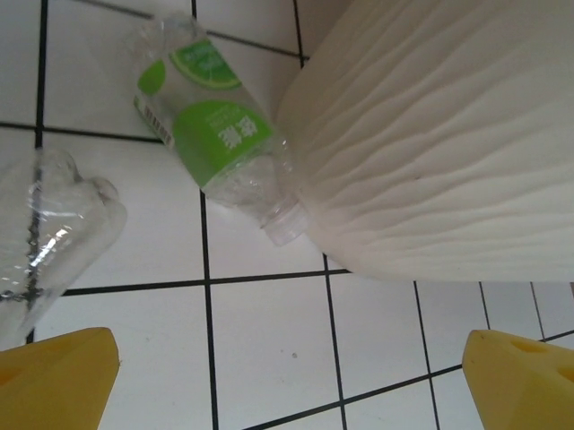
Input: is the green bottle seen at x=220, y=144 less than 3 cm across
Output: No
Input: Which way should someone move the bin seen at x=430, y=134 so it appears centred left-to-right in the photo, with the camera unchanged?
Output: Left
Input: For the green bottle seen at x=220, y=144 to end up at the bin seen at x=430, y=134, does it shift right or left?
Output: Right
